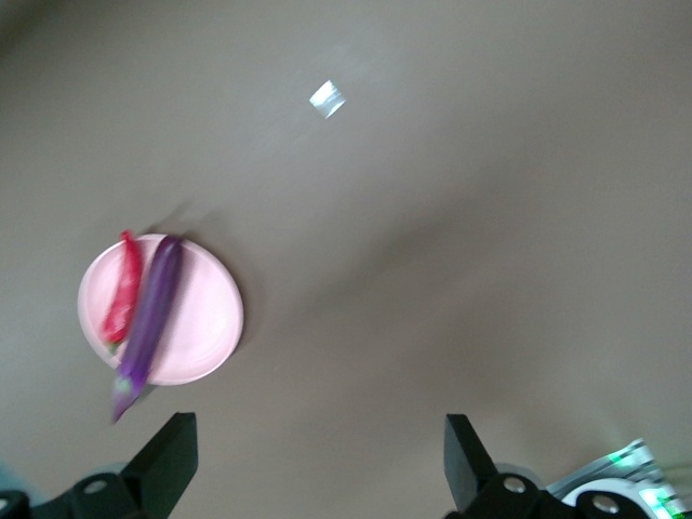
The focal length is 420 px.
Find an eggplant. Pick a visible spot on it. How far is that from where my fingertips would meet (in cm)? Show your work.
Where the fingertips would meet: at (323, 422), depth ≈ 16.4 cm
Eggplant: at (152, 313), depth ≈ 49.9 cm
Ahead = object depth - fingertip depth = 49.9 - 16.4 = 33.5 cm
Right of the fingertips ≈ -22.4 cm
Down from the fingertips ≈ -0.4 cm
Distance = sqrt(ahead^2 + right^2 + down^2) = sqrt(33.5^2 + (-22.4)^2 + (-0.4)^2) = 40.3 cm
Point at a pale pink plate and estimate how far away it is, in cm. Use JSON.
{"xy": [200, 337], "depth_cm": 55.3}
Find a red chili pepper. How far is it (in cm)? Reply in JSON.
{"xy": [119, 319], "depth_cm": 51.3}
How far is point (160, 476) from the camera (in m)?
0.12
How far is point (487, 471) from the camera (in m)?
0.11
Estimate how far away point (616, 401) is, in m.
0.59
